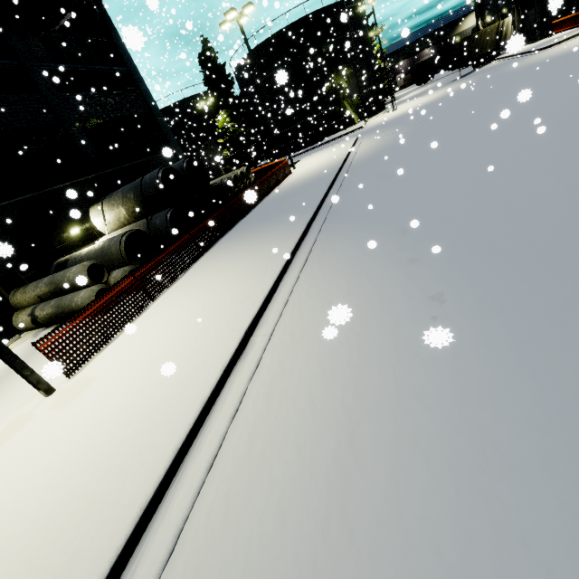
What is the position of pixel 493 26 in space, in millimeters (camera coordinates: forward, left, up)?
(35031, -24686, 31802)

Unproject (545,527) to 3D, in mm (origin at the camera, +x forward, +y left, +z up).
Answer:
(1984, -1758, -1634)

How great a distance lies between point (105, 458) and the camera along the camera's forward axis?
387cm

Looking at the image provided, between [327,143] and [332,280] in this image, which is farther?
[327,143]

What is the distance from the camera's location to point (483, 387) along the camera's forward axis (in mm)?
2949

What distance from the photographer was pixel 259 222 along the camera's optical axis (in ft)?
39.9

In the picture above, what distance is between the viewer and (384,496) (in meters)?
2.50

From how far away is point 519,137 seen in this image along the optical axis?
348 inches

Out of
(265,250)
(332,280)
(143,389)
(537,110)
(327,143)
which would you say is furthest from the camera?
(327,143)

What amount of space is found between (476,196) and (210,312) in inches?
261

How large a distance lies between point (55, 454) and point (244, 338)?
10.8ft

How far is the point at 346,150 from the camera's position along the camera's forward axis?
19.6 meters

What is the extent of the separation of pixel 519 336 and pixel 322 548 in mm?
2957

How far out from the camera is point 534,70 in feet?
60.5

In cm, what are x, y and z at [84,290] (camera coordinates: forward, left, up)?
(1043, 738, -5)

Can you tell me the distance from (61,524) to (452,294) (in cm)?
571

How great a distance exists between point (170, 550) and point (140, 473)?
3.04 ft

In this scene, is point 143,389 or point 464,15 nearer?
point 143,389

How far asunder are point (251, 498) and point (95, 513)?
183cm

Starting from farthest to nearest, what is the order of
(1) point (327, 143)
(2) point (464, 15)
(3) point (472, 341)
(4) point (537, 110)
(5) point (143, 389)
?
1. (2) point (464, 15)
2. (1) point (327, 143)
3. (4) point (537, 110)
4. (5) point (143, 389)
5. (3) point (472, 341)

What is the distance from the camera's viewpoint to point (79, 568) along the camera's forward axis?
2730 millimetres

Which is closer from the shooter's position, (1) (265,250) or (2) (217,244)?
(1) (265,250)

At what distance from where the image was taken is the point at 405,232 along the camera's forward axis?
21.6 feet
